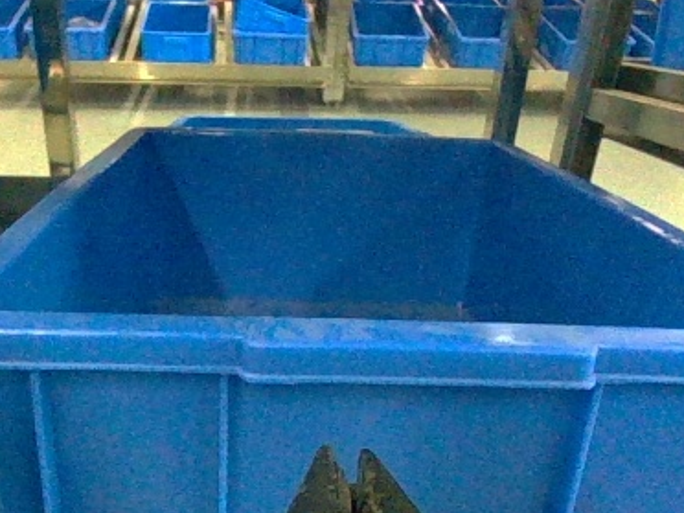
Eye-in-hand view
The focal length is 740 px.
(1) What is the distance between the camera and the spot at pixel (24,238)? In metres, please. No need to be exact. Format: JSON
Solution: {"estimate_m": 0.34}
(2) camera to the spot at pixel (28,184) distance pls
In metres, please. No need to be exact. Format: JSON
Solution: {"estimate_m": 1.06}
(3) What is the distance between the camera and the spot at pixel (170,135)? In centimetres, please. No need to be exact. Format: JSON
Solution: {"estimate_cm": 69}
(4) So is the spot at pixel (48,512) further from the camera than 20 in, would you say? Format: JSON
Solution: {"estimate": false}
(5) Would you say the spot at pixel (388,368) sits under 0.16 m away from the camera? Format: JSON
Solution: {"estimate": false}
